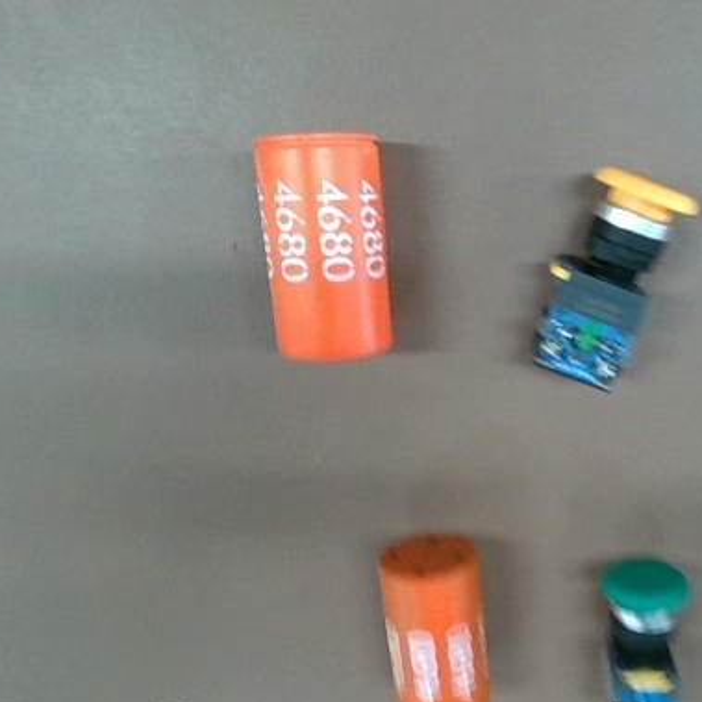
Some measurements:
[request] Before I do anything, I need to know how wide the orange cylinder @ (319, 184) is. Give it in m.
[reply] 0.045 m
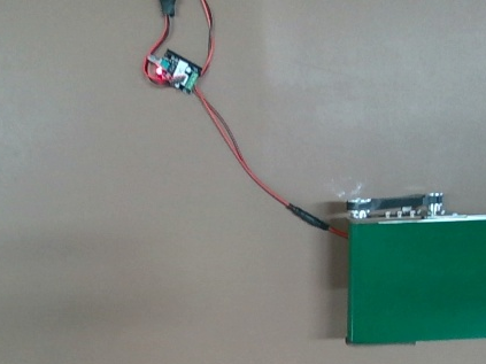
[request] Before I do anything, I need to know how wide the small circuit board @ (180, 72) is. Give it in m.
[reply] 0.033 m
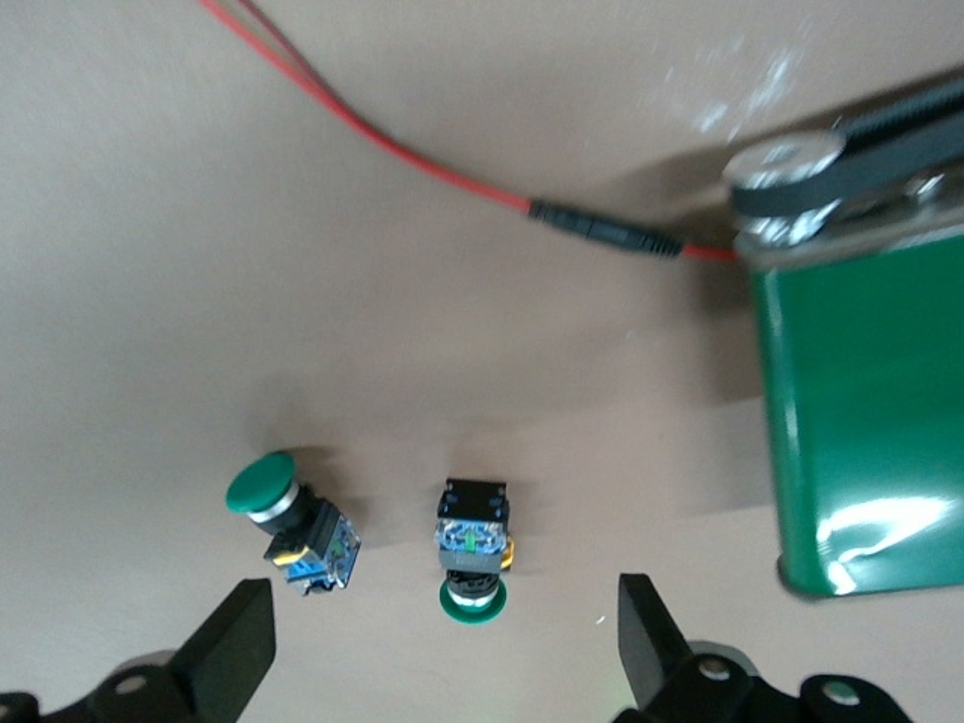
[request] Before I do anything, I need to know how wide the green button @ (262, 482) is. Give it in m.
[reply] 0.038 m
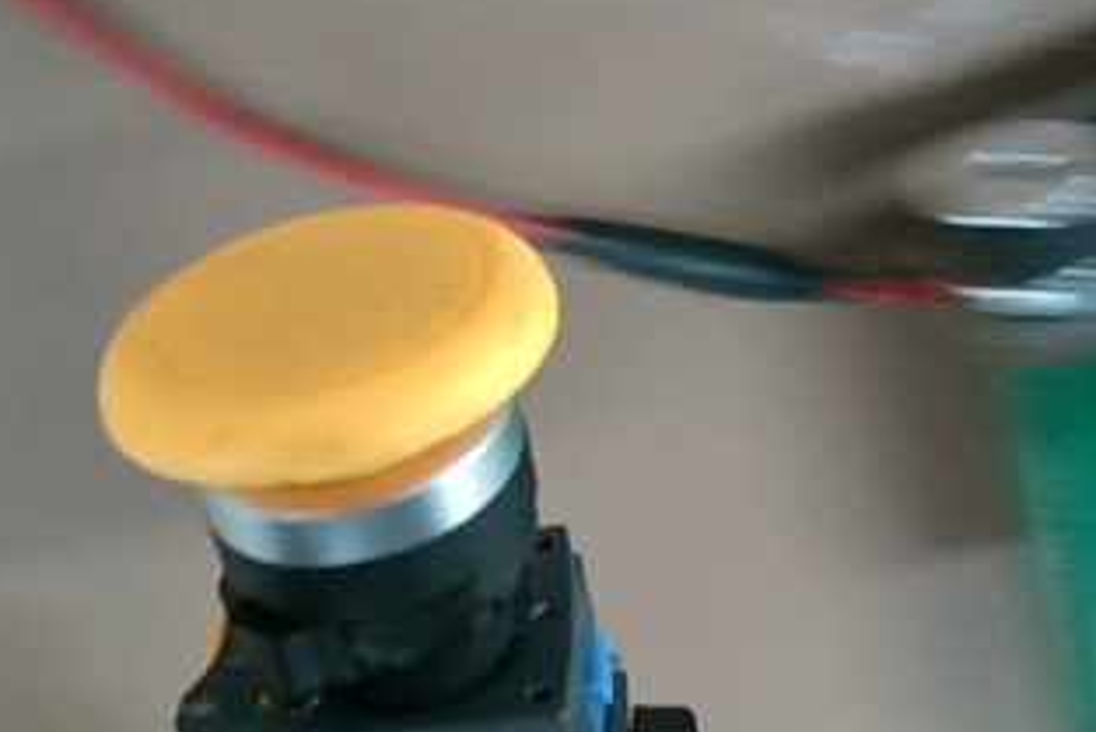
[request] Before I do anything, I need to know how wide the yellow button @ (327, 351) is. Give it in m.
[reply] 0.038 m
